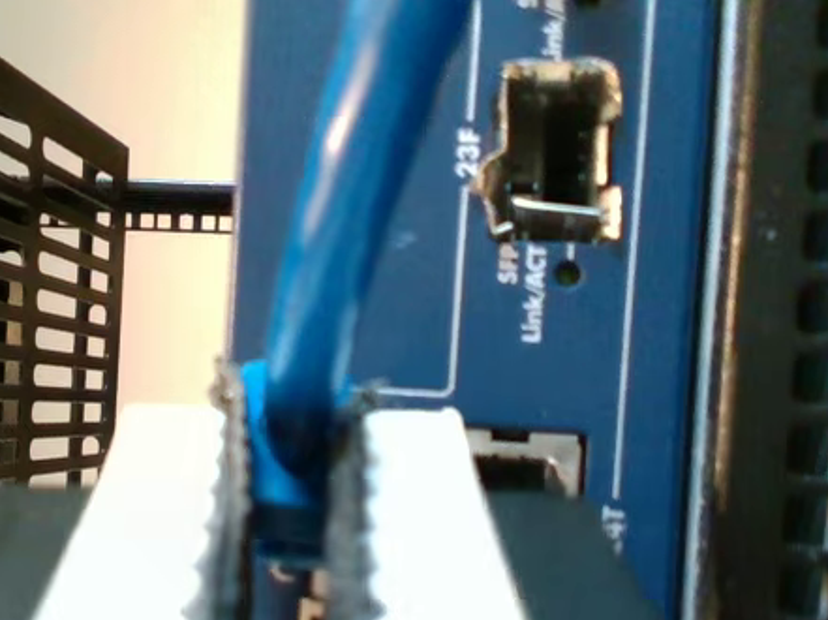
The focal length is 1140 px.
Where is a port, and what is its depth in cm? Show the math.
Pixel: (549, 190)
Opposite edges: (548, 61), (548, 239)
Size in the image = 239 - 61 = 178 px
Physical size ≈ 1.6 cm
Distance from the camera = focal length × physical size / size in the image = 1140 × 1.6 / 178 = 10.2 cm
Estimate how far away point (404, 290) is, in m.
0.109
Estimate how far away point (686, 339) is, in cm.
10.5
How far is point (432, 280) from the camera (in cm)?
10.9
